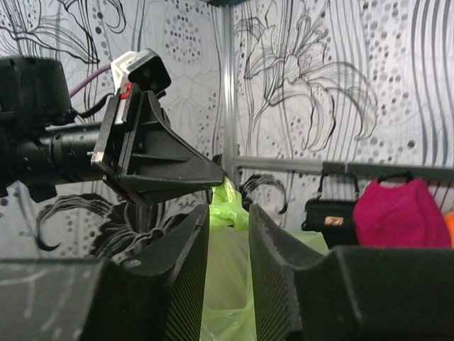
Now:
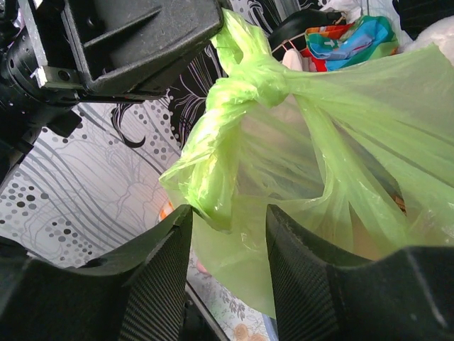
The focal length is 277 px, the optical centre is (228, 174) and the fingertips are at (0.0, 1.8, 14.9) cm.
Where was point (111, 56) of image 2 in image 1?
[141, 167]
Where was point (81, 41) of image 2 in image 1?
[132, 151]
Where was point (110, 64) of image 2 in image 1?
[137, 171]
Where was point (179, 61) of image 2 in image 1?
[184, 190]
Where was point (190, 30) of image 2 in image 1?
[203, 177]
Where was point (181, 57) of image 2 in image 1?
[188, 189]
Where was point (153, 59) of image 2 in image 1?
[174, 181]
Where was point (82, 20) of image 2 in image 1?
[136, 142]
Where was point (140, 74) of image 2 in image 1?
[156, 186]
